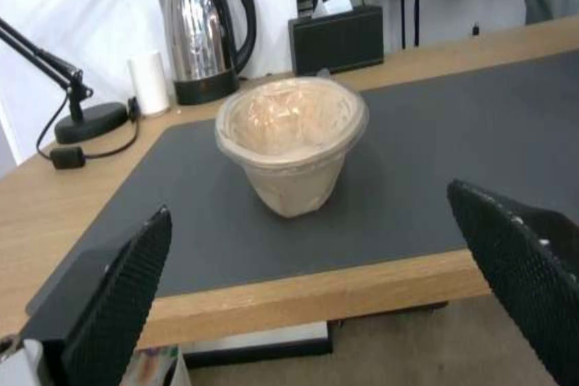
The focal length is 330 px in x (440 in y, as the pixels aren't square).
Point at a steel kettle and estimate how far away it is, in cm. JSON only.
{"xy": [208, 60], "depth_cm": 71.3}
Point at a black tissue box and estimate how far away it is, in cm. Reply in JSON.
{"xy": [342, 41], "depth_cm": 72.4}
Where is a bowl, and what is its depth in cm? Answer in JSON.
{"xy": [290, 131], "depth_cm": 40.5}
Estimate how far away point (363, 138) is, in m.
0.428
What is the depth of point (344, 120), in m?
0.339
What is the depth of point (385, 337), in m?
1.216
